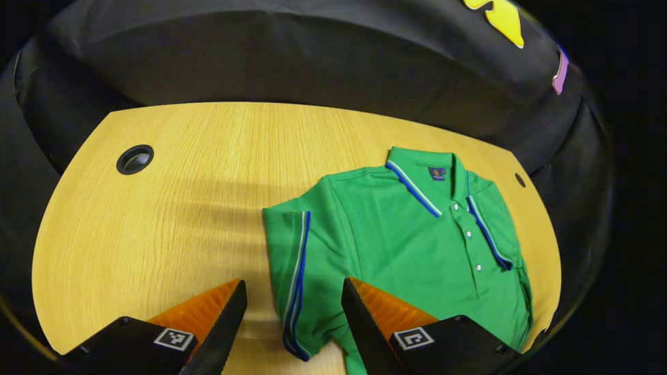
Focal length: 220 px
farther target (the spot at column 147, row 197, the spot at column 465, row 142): The spot at column 465, row 142.
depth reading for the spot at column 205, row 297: 9.8 centimetres.
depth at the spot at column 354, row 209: 20.6 centimetres.
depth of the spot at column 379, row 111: 36.4 centimetres.
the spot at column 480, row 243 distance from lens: 22.7 centimetres.
